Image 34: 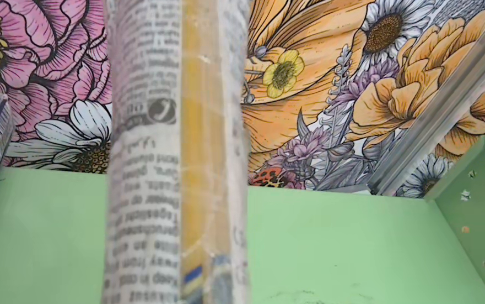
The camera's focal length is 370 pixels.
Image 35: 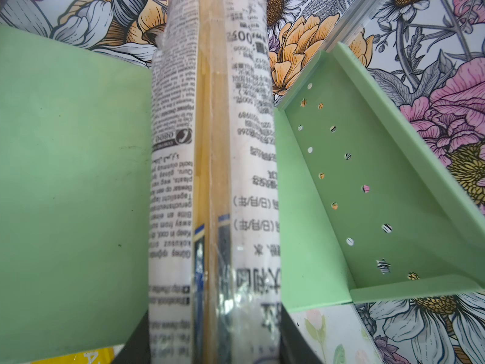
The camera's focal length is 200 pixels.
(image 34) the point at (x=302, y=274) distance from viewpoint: 0.27 metres
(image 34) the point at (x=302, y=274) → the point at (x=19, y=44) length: 0.32 metres
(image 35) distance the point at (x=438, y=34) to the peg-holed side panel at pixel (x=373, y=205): 0.44 metres
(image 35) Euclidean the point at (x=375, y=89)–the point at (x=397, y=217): 0.09 metres
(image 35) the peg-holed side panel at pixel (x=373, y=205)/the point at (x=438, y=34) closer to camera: the peg-holed side panel at pixel (x=373, y=205)
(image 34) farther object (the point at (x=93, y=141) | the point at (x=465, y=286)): the point at (x=93, y=141)
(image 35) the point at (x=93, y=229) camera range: 0.10 metres
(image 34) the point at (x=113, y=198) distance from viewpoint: 0.07 metres
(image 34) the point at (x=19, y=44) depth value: 0.34 metres
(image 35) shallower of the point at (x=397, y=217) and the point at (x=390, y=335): the point at (x=397, y=217)
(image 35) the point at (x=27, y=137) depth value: 0.10 metres
